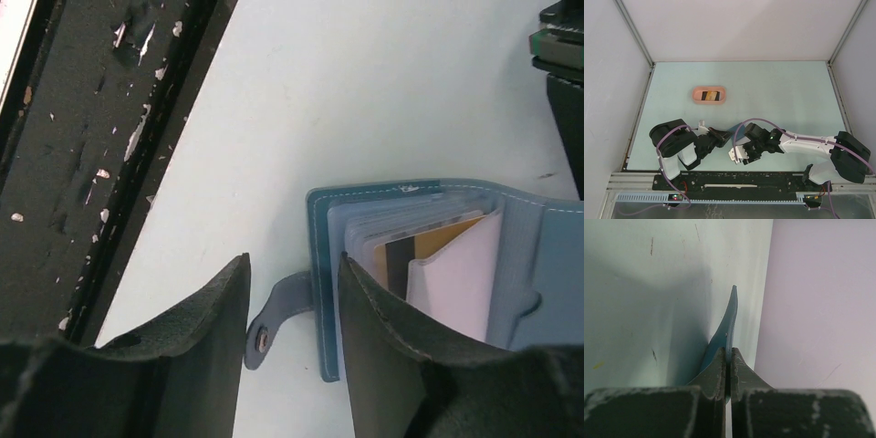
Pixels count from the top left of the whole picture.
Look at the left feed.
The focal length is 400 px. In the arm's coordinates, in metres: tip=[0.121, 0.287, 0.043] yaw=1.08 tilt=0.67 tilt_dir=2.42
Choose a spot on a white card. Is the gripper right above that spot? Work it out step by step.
White card: at (454, 283)
Spot straight below the gripper: (280, 237)
Offset right in the image: about 0.072 m
Offset up in the image: about -0.015 m
Image right, in the arm's axes = (cos(yaw), sin(yaw)) = (cos(1.08), sin(1.08)) = (0.471, 0.882)
Image up, in the arm's axes = (-sin(yaw), cos(yaw)) = (-0.882, 0.471)
Move = offset right * image right + offset up * image up = 0.072 * (0.471, 0.882) + (-0.015) * (-0.882, 0.471) = (0.047, 0.056) m
Goal = tip + move = (0.121, 0.287) + (0.047, 0.056) = (0.168, 0.343) m
Length of the move = sqrt(0.047^2 + 0.056^2) = 0.073 m
Lined up (within 0.02 m)? 0.073 >= 0.02, so no
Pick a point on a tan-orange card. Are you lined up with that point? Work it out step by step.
Tan-orange card: at (431, 244)
Spot straight below the gripper: (280, 237)
Offset right in the image: about 0.060 m
Offset up in the image: about 0.003 m
Image right, in the arm's axes = (cos(yaw), sin(yaw)) = (cos(1.08), sin(1.08)) = (0.471, 0.882)
Image up, in the arm's axes = (-sin(yaw), cos(yaw)) = (-0.882, 0.471)
Move = offset right * image right + offset up * image up = 0.060 * (0.471, 0.882) + 0.003 * (-0.882, 0.471) = (0.026, 0.054) m
Goal = tip + move = (0.121, 0.287) + (0.026, 0.054) = (0.147, 0.341) m
Length of the move = sqrt(0.026^2 + 0.054^2) = 0.060 m
Lined up (within 0.02 m)? 0.060 >= 0.02, so no
